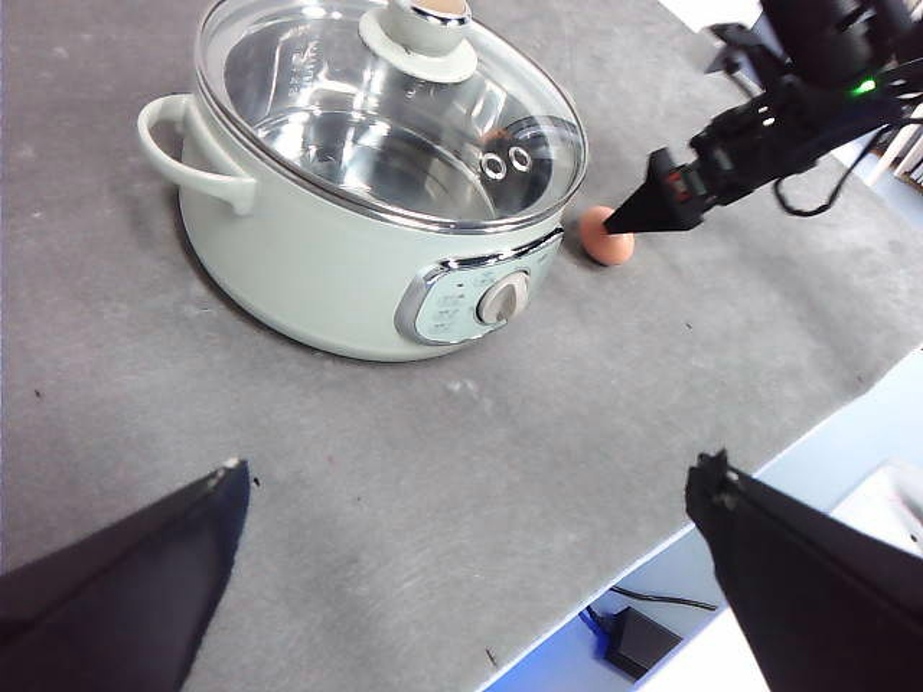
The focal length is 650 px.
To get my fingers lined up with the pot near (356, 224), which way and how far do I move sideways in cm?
Probably 5.8 cm left.

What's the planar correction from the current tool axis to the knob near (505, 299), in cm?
Go 2.0 cm right and 3.9 cm down.

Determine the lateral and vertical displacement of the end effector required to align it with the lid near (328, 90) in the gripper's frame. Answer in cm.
Go 10.0 cm left and 7.9 cm up.

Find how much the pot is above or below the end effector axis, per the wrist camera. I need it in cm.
You need 1.4 cm up.

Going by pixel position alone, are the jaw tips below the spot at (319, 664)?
No.

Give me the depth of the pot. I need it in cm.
Looks like 32.8 cm.

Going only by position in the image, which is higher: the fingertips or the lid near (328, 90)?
In the image, the lid near (328, 90) appears higher than the fingertips.

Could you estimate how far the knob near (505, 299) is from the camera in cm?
I'd estimate 39.5 cm.

